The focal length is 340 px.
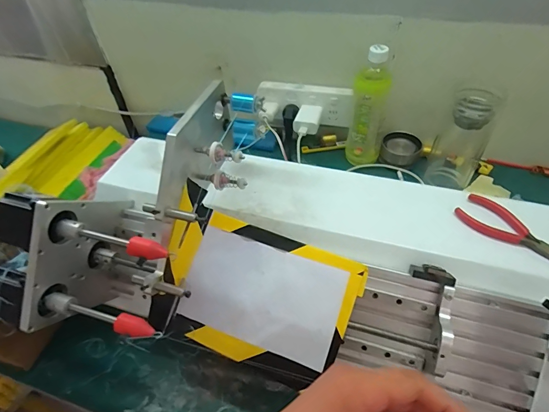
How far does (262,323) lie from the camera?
14.70 inches

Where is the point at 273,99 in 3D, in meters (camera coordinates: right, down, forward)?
(-0.002, -0.215, 0.691)

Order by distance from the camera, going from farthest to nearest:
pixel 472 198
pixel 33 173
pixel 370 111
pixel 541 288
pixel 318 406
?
1. pixel 33 173
2. pixel 370 111
3. pixel 472 198
4. pixel 541 288
5. pixel 318 406

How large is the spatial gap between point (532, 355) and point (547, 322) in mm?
37

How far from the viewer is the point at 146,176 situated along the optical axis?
0.50m

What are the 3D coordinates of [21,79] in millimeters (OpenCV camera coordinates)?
(-692, -348, 942)

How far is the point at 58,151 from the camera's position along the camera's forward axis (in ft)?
2.64

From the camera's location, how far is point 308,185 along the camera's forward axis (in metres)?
0.46

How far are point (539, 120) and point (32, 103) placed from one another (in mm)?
1240

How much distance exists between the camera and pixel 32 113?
3.319 ft

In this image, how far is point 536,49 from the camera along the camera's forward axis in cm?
56.2

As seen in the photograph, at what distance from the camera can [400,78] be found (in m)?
0.64

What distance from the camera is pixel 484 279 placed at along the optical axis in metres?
0.37

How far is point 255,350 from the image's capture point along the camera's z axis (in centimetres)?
37.1

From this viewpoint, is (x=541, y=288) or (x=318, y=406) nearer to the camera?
(x=318, y=406)

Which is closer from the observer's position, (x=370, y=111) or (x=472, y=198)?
(x=472, y=198)

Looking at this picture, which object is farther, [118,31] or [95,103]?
[95,103]

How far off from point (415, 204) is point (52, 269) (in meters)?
0.44

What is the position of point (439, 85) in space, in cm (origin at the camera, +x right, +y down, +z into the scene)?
(30.8, -22.4, 64.2)

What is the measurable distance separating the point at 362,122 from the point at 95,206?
0.45 meters

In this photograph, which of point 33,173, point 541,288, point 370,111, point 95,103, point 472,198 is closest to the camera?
point 541,288

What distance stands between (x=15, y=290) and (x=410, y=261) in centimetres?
43.0

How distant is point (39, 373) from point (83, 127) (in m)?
0.63
